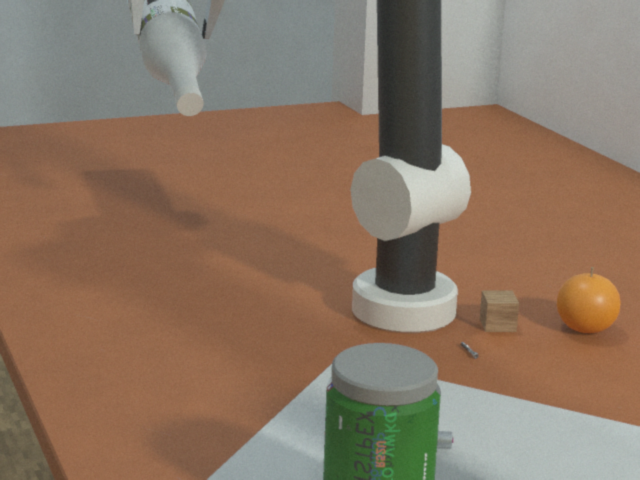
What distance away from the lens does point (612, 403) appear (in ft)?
3.936

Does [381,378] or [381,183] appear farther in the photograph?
[381,183]

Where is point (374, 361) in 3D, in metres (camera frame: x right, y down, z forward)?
(0.040, 0.089, 0.952)

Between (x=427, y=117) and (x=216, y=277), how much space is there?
32.8cm

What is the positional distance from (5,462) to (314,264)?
121.1 cm

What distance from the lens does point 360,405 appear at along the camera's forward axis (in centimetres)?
92.1

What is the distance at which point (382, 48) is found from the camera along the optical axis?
1272mm

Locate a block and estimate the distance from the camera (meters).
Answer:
(499,311), 1.333 meters

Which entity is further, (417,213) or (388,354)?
(417,213)

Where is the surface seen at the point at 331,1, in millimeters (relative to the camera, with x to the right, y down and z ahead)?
(31, -639, 3466)

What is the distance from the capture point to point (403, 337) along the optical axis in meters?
1.322

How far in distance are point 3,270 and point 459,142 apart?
2.669ft

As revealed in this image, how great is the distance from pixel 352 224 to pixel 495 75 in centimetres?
68.8

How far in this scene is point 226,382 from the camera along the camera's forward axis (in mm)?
1215

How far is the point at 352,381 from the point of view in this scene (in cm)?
92.1

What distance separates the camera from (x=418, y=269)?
1.329 meters

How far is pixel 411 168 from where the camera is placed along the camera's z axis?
4.221 feet
